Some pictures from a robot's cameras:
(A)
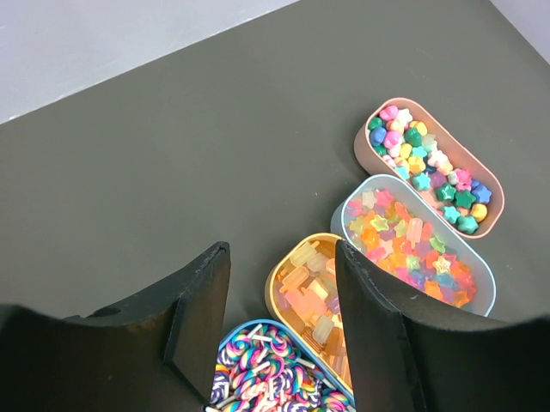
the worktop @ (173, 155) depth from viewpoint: 37.3 centimetres
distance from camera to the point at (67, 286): 31.1 centimetres
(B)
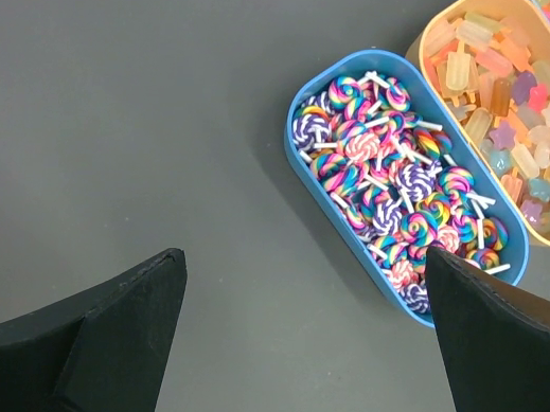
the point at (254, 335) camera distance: 29.1 centimetres
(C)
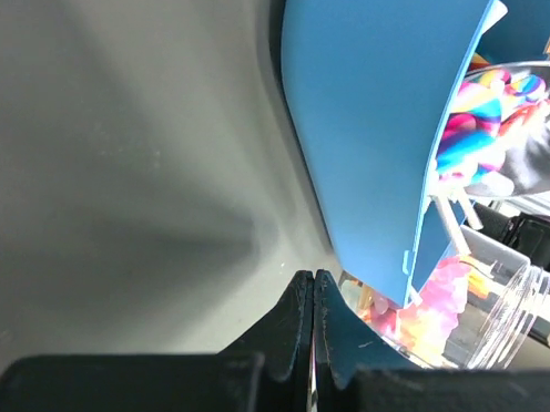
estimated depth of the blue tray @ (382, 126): 8.5 centimetres
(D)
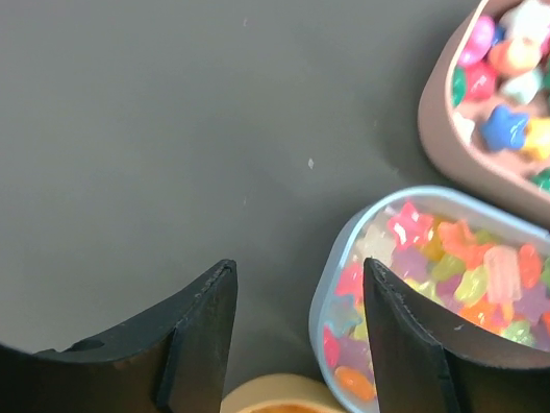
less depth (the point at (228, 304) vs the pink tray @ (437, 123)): the point at (228, 304)
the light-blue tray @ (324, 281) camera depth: 19.0 centimetres
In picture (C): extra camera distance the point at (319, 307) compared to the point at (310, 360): 2.7 centimetres
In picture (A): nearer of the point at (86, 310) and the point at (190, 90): the point at (86, 310)
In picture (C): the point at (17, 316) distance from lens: 7.8 centimetres
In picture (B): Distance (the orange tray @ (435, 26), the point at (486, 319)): 25.6 centimetres
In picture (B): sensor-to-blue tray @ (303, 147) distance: 28.0 centimetres
